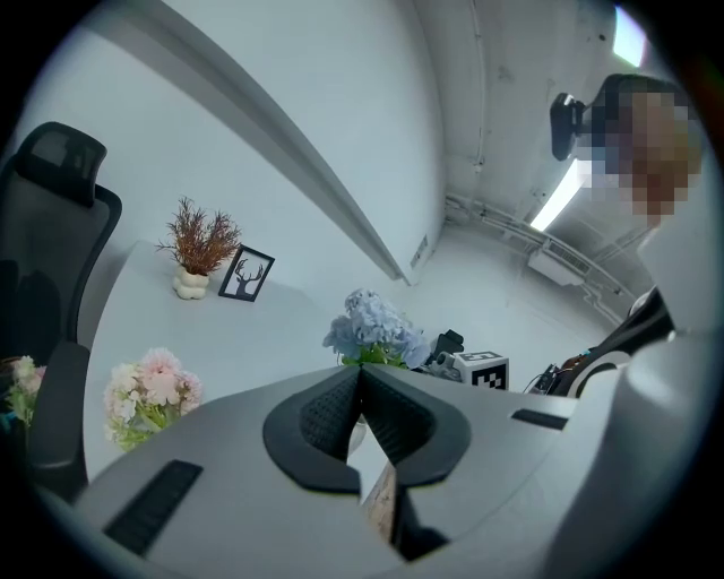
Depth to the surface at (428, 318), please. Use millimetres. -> 2970 mm.
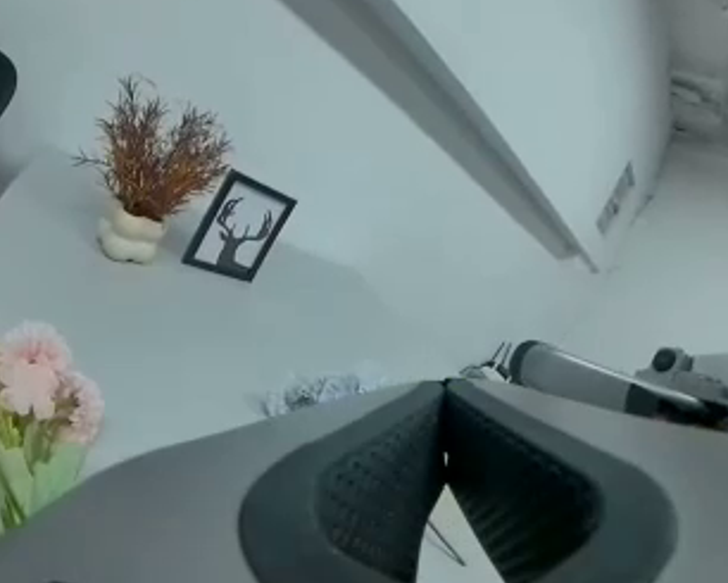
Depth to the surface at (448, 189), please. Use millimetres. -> 1363 mm.
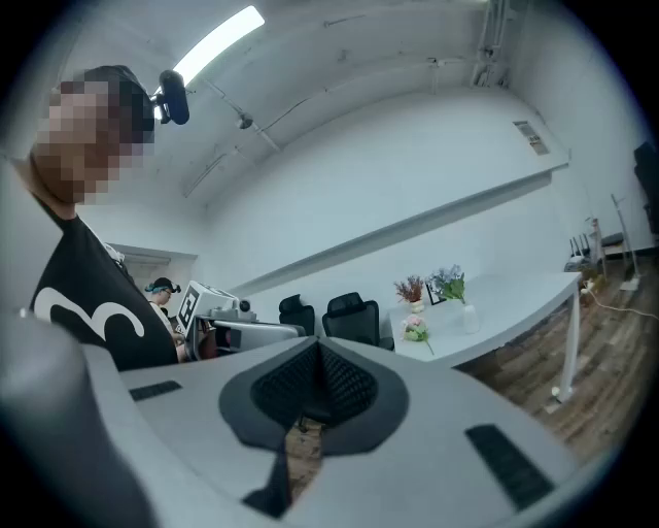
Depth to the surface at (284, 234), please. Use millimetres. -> 1664 mm.
